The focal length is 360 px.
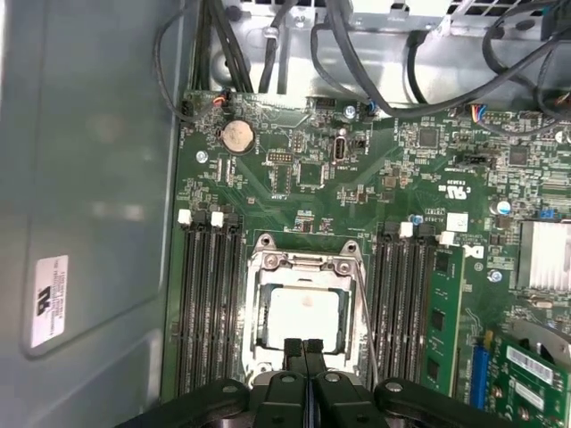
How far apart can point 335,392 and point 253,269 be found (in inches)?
5.16

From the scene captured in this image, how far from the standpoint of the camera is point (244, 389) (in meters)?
0.11

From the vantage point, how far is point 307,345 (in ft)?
0.49

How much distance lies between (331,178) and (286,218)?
0.128ft

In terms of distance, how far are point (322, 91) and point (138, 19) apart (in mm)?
122

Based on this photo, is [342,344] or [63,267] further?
[342,344]

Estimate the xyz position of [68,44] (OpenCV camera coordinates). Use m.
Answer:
(-0.075, -0.061, 0.122)

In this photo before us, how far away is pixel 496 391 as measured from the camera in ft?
0.67

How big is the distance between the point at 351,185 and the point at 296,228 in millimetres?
45

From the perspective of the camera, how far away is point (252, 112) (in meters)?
0.23

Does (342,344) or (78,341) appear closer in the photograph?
(78,341)

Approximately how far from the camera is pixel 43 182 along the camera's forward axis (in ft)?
0.39

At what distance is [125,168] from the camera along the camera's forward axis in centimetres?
17.3

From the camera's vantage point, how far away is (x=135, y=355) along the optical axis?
202mm

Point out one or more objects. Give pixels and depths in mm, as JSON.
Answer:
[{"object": "case wall", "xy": [89, 179], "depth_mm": 144}, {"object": "cpu cover", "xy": [304, 264], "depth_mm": 225}, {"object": "green card", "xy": [442, 312], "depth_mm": 206}]

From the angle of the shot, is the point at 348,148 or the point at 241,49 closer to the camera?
the point at 348,148

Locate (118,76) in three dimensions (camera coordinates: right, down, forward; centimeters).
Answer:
(-7.5, -6.4, 15.8)

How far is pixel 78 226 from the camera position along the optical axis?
139 millimetres
